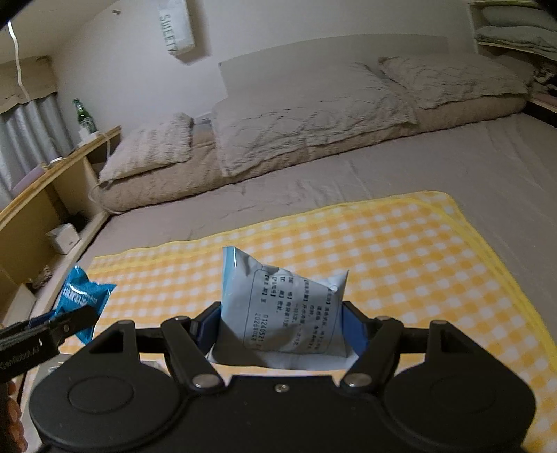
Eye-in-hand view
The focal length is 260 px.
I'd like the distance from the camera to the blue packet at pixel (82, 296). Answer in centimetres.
18.5 centimetres
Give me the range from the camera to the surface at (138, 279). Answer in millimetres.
539 millimetres
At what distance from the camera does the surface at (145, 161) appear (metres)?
0.799 metres
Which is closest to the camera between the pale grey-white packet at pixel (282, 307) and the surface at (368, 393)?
the surface at (368, 393)
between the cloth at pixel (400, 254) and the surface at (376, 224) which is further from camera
the surface at (376, 224)
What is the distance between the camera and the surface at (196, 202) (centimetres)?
78.8 centimetres
